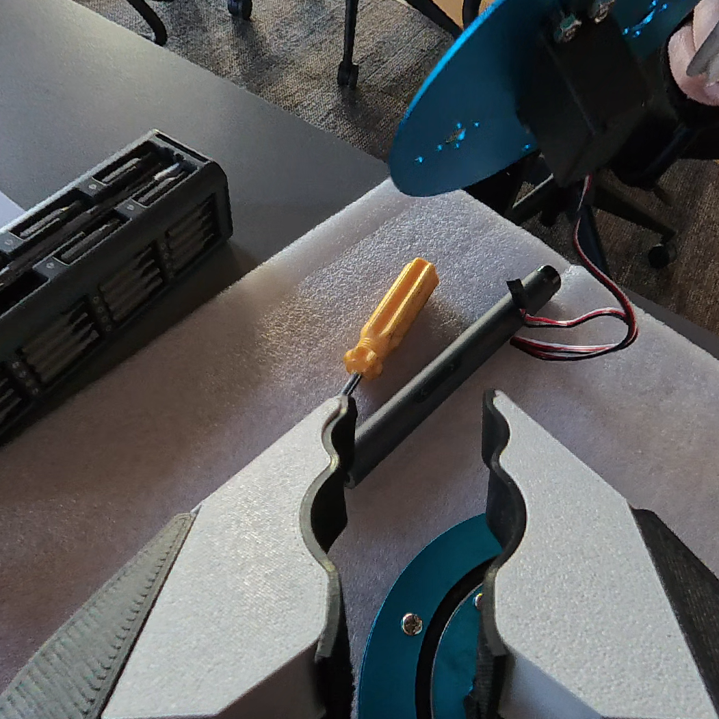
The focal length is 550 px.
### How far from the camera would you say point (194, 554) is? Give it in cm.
8.5cm

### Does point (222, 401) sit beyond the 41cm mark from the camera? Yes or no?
No

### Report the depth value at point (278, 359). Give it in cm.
24.4cm

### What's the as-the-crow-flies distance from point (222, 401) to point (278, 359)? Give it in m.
0.030m

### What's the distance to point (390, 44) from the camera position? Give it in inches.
72.9in

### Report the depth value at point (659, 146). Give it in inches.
36.6in

